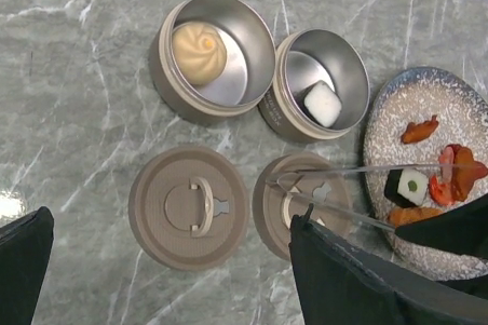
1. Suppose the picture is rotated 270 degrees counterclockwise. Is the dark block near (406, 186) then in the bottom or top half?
bottom
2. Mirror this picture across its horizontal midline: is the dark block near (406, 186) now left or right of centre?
right
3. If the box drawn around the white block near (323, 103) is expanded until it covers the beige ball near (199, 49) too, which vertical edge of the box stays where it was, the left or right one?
right
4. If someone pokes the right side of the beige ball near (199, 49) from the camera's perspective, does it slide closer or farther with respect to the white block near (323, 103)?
farther
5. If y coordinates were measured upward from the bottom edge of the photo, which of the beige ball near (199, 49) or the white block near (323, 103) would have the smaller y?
the white block
